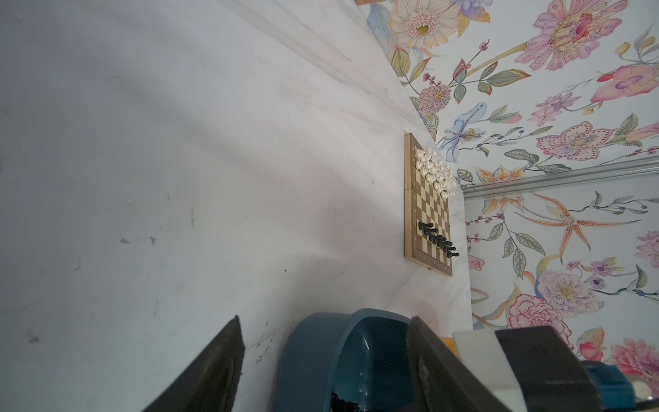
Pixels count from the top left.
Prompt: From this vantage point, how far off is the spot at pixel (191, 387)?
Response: 6.2 cm.

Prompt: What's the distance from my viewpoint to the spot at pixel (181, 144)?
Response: 16.1 cm.

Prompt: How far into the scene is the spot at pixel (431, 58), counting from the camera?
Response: 52.1 cm.

